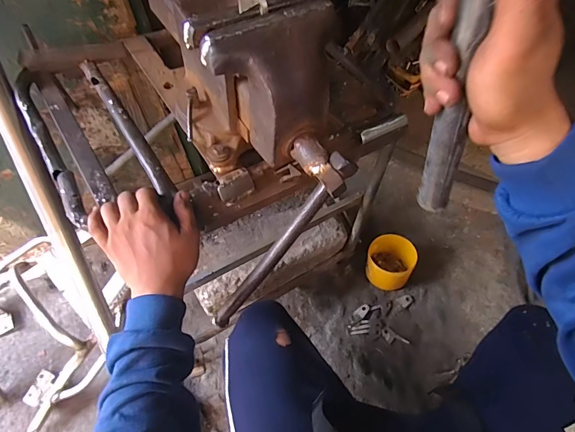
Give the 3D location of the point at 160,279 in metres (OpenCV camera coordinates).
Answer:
(-0.126, 0.064, 0.371)

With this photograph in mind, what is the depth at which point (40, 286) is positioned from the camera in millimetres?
899

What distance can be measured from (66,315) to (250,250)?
0.480 meters

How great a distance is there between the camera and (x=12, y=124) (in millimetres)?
537

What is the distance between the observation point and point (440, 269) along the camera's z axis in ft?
3.055

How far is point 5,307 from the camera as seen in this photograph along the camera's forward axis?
0.845m

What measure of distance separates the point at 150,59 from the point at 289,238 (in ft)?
1.275

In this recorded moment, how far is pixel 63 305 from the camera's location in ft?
2.880

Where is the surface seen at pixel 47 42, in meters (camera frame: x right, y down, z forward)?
(-0.392, -0.283, 0.619)

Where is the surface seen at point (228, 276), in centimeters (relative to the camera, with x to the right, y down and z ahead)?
(-11.4, 11.7, 71.3)

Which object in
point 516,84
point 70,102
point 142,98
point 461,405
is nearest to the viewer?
point 516,84

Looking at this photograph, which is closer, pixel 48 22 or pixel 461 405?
pixel 461 405

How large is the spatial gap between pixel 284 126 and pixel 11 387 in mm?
828

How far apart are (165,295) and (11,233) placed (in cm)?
72.2

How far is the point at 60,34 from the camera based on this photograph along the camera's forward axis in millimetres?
624

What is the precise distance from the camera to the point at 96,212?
0.409 meters

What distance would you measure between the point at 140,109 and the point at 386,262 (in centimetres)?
69.2

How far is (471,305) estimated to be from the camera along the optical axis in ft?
2.886

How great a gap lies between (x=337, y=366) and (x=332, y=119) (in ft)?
1.810

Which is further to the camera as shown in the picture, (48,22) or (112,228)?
(48,22)

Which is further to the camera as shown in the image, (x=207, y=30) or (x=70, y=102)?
(x=70, y=102)

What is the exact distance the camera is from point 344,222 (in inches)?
33.13

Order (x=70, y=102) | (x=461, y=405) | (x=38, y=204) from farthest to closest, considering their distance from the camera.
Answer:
(x=70, y=102)
(x=38, y=204)
(x=461, y=405)
